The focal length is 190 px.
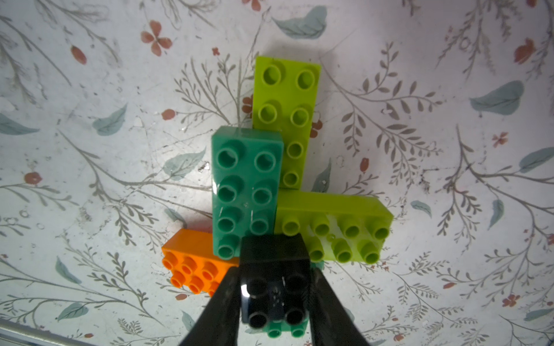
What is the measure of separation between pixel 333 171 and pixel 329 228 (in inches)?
1.81

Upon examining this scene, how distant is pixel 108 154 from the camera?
12.3cm

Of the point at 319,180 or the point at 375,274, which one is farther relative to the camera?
the point at 375,274

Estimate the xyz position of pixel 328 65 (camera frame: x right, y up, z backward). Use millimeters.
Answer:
(31, 55, -110)

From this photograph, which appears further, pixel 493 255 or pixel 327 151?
pixel 493 255

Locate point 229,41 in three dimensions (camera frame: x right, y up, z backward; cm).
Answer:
(-2.4, 6.4, -10.3)

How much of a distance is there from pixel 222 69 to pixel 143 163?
0.08 meters

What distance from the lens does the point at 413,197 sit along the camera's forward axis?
5.76 inches

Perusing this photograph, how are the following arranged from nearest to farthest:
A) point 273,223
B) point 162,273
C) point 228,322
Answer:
1. point 228,322
2. point 273,223
3. point 162,273

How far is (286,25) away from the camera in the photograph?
0.10 meters

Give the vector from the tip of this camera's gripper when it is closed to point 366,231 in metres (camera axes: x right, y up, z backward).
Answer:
(0.049, 0.019, -0.010)

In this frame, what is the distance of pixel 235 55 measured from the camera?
10.6 cm

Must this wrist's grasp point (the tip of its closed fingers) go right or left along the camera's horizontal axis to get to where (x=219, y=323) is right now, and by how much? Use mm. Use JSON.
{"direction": "left", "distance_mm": 19}

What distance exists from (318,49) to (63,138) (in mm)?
160

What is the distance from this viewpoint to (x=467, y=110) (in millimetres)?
124

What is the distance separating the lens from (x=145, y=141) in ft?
0.40

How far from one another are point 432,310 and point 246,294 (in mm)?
228

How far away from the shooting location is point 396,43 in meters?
0.11

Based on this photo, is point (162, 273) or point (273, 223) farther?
point (162, 273)

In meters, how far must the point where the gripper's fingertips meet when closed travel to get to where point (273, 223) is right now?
0.03

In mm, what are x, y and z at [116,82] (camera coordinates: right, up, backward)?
(-89, 45, -108)

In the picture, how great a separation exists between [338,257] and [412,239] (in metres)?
0.10

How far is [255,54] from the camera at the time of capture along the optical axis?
10.6 cm

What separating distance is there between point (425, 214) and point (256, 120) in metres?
0.15

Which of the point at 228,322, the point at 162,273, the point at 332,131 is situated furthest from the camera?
the point at 162,273

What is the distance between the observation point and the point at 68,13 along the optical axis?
0.10 metres

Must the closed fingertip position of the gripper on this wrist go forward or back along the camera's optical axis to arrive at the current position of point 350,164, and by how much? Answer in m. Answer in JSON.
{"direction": "forward", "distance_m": 0.038}
